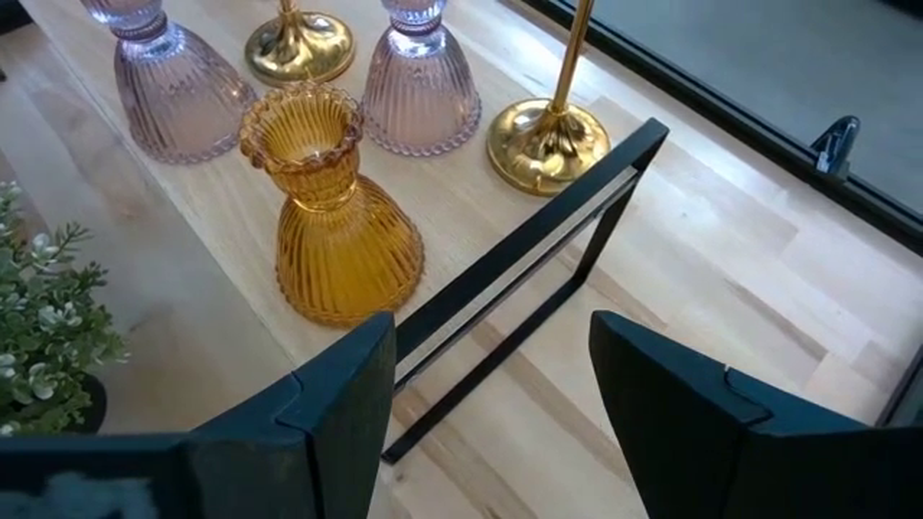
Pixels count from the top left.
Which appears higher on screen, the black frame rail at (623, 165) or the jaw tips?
The black frame rail at (623, 165)
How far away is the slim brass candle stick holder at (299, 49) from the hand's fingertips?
9.5 in
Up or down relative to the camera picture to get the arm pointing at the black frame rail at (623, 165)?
Up
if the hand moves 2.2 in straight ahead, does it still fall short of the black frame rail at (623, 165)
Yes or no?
Yes
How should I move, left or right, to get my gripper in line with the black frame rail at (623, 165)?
Right
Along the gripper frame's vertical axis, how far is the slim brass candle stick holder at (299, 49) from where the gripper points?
2.9 in up
